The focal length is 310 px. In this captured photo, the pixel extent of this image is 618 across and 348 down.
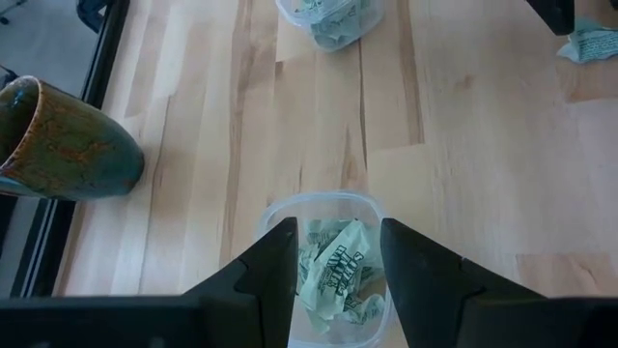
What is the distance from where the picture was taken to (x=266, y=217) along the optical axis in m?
0.258

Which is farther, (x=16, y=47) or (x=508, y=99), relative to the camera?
(x=16, y=47)

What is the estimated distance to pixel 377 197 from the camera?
0.738 feet

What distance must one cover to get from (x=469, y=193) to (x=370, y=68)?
13.1 centimetres

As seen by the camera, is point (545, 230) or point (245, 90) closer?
point (545, 230)

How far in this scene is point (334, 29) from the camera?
0.853 feet

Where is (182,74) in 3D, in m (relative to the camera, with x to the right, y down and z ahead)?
(-0.151, -0.120, 0.364)

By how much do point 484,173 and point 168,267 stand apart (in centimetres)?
26.9

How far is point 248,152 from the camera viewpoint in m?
0.288

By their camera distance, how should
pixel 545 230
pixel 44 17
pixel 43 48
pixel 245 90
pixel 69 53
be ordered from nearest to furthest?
pixel 545 230 → pixel 245 90 → pixel 69 53 → pixel 43 48 → pixel 44 17

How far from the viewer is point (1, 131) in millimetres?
285

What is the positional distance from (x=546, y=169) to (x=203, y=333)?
218mm

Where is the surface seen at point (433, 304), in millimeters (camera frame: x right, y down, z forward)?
(27, 28, 70)

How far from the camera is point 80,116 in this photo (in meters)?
0.269

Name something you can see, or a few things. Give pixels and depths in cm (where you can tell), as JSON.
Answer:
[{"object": "clear cup", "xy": [336, 207]}, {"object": "brown-gold mug", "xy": [58, 136], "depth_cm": 25.1}]

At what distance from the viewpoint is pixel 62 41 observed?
244.2 centimetres

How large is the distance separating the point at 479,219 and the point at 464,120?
2.76 inches

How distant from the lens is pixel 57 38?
250.3 centimetres
